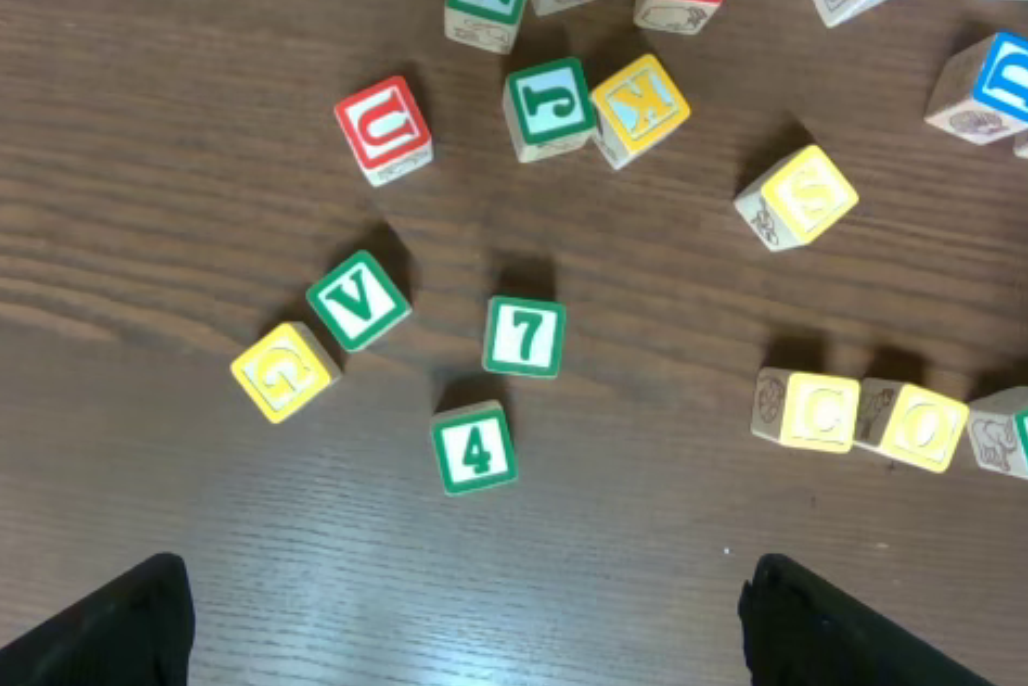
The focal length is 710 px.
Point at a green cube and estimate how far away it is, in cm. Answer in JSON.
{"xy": [358, 302], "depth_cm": 28.0}
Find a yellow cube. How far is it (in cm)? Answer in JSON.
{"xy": [287, 370], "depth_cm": 28.0}
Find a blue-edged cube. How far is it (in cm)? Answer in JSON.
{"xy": [994, 87], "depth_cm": 28.1}
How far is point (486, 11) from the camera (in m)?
0.278
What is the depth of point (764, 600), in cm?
8.8
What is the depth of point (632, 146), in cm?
28.0
